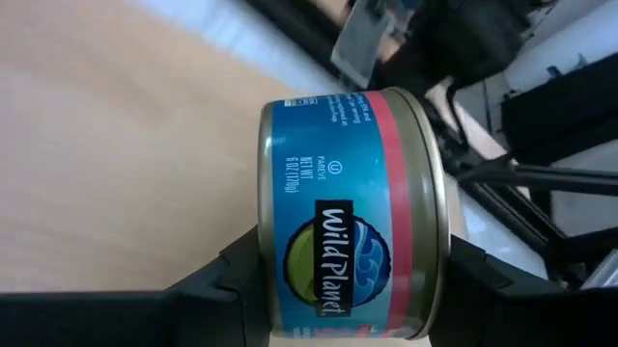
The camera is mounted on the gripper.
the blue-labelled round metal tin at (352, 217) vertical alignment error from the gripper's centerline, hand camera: up 2.1 centimeters
